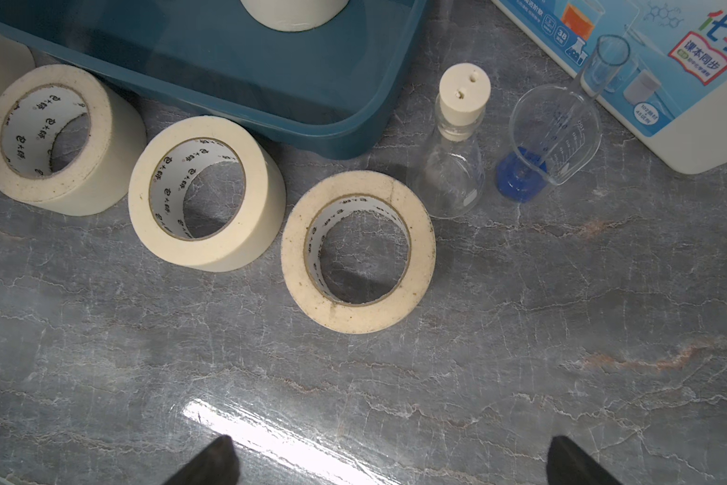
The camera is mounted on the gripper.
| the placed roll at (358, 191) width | 4.6 in. |
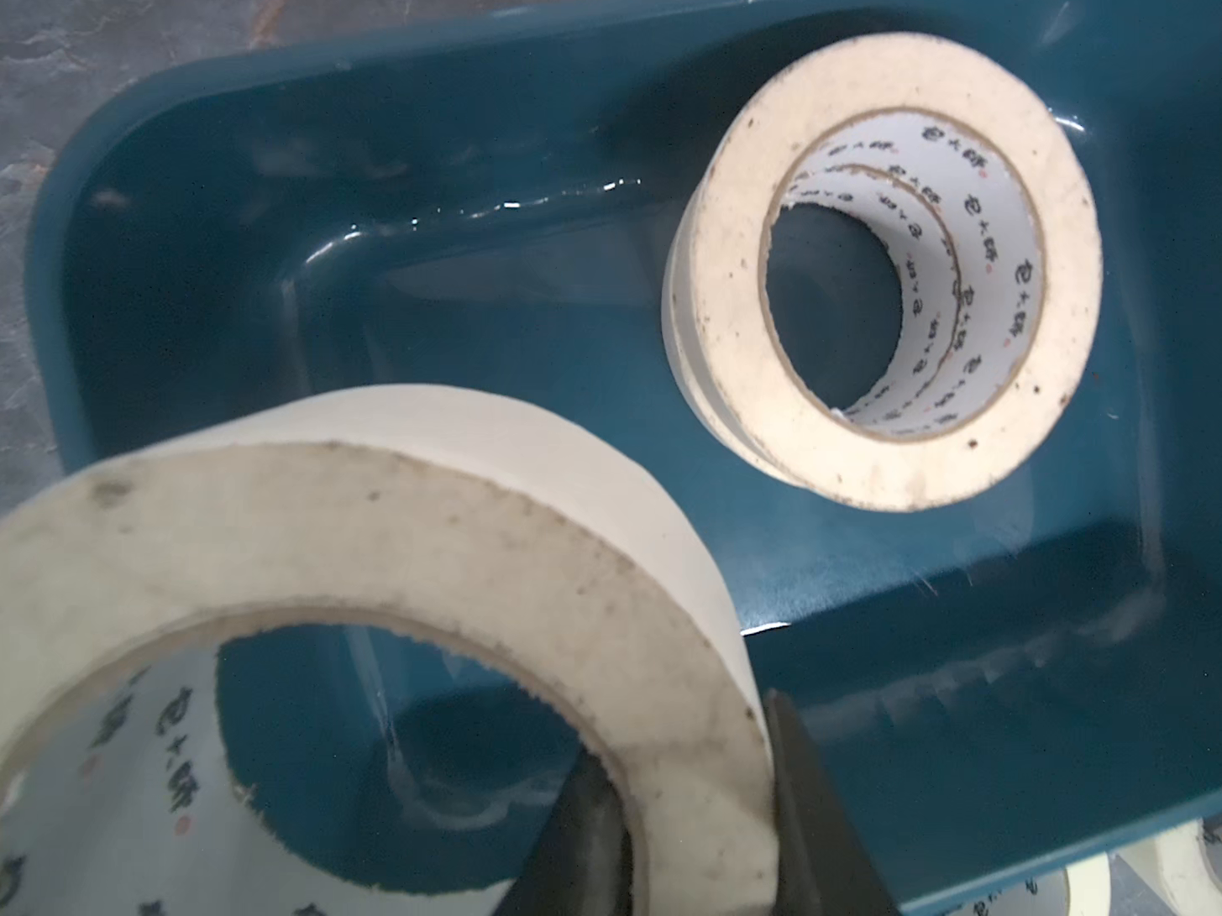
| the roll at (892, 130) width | 4.5 in. |
